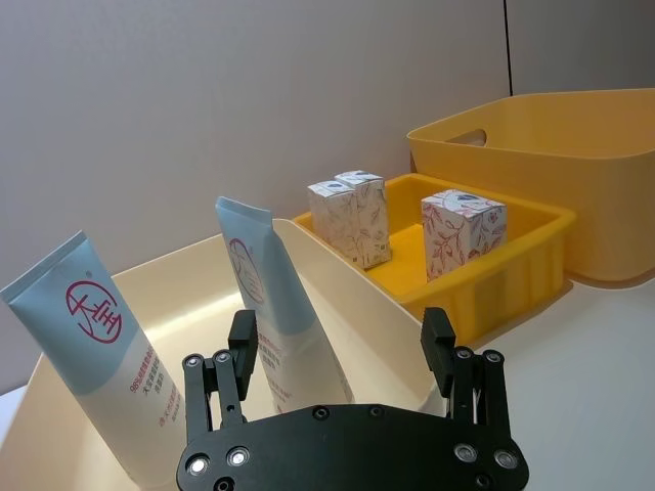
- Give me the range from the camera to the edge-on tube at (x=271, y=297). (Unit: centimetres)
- ~19.2 centimetres
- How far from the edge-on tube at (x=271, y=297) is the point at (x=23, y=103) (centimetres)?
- ~34.4 centimetres
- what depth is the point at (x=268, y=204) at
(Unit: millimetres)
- ~486 millimetres
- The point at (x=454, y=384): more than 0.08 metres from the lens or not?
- Yep
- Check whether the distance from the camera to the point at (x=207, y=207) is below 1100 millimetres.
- Yep
